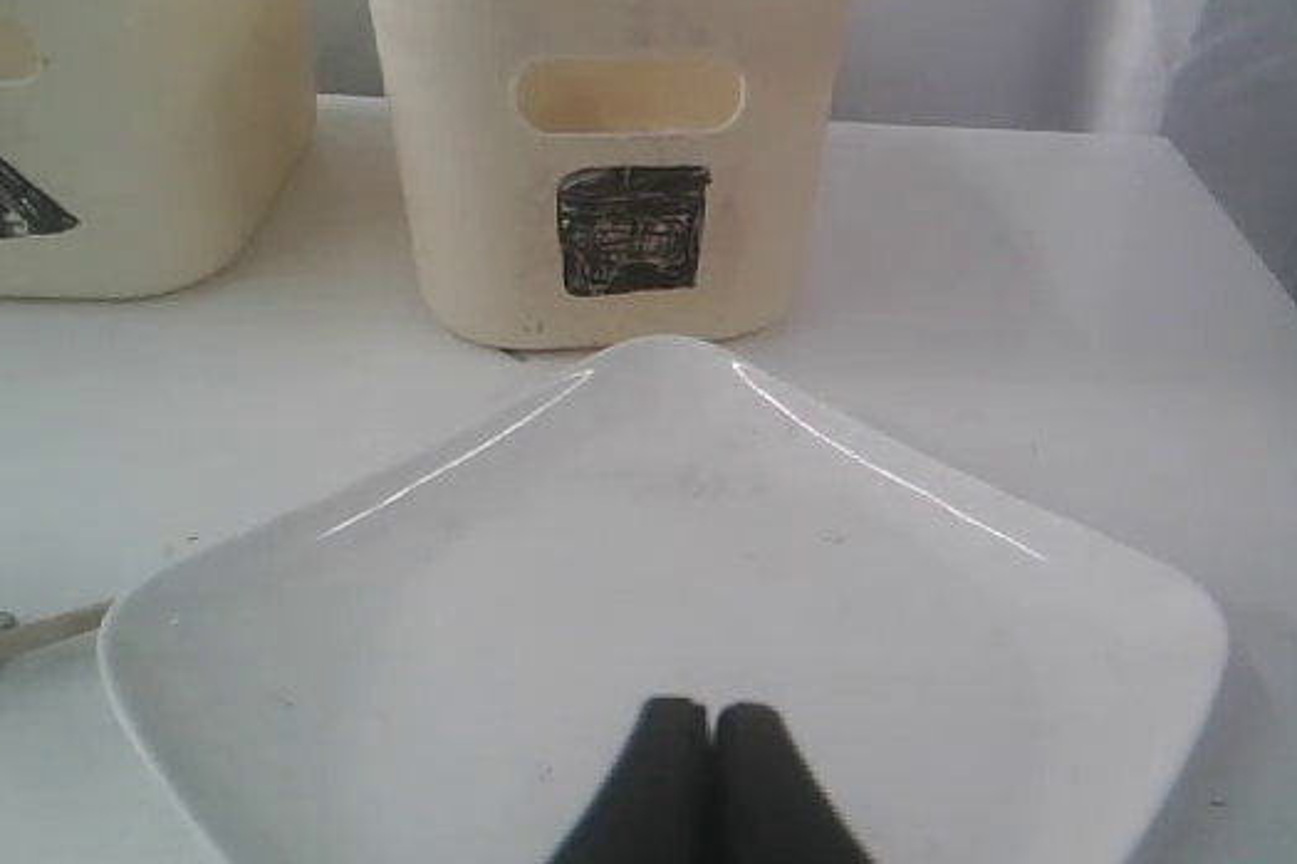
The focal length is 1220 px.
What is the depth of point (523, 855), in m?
0.306
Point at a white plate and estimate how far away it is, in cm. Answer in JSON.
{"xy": [662, 535], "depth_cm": 40.8}
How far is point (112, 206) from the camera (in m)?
0.494
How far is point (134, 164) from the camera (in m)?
0.484
